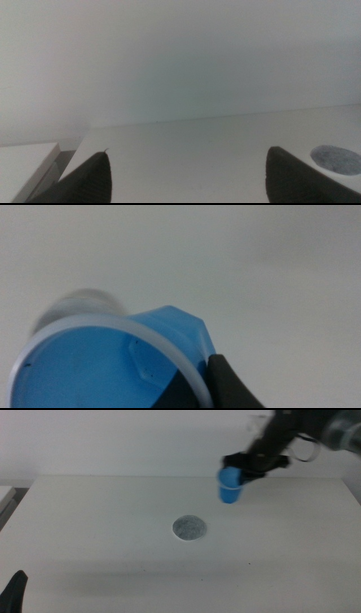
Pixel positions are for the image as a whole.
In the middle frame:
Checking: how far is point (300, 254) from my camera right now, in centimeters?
roughly 24.6 cm
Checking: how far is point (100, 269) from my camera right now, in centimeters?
roughly 27.0 cm
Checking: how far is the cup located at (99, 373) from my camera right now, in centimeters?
roughly 15.7 cm
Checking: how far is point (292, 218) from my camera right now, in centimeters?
roughly 24.8 cm
